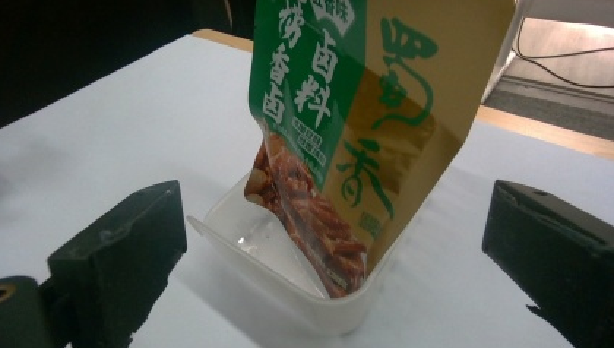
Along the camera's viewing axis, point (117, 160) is 15.5 inches out.
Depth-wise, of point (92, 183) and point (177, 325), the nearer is point (177, 325).
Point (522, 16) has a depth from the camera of 53.6 inches.
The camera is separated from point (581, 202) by 11.5 inches.
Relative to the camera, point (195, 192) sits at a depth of 13.6 inches.
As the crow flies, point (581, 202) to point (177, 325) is 14.6 inches.
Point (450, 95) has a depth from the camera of 4.3 inches.
